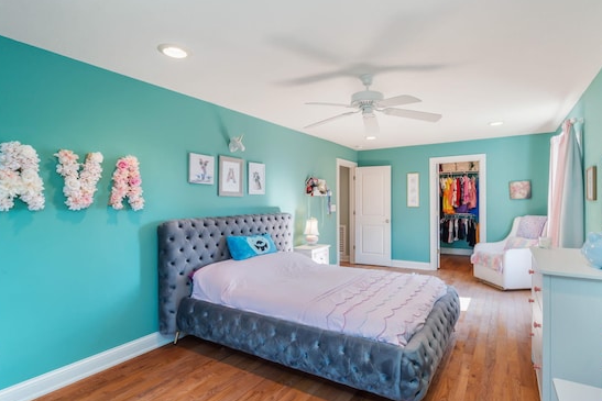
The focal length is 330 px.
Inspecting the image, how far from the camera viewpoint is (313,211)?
5339mm

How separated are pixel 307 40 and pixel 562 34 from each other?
1640mm

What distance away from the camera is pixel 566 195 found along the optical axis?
299cm

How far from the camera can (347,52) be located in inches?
90.9

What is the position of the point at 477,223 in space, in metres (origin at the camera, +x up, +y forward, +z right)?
(-0.52, 7.06, 3.93)

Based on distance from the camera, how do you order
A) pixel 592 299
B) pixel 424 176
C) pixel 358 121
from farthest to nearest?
pixel 424 176, pixel 358 121, pixel 592 299

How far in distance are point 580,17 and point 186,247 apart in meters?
3.36

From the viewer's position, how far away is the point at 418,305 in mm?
2397

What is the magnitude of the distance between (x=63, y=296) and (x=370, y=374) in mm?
2280

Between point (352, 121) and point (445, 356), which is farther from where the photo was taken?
point (352, 121)

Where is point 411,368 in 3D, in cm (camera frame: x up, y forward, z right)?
(-99, 188, 65)

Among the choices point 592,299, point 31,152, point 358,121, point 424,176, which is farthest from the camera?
point 424,176

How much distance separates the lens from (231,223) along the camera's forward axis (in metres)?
3.65

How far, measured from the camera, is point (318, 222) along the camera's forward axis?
5.52 m

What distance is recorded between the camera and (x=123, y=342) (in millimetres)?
2871

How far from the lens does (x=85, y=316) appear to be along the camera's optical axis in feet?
8.63

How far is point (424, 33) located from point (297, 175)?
10.2 feet

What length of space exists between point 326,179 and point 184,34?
3800 mm

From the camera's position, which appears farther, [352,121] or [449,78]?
[352,121]

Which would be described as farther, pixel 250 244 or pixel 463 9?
pixel 250 244

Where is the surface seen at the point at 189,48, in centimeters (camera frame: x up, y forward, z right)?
(107, 236, -78)

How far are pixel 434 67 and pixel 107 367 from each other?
3.57 m

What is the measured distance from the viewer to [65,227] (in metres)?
2.53
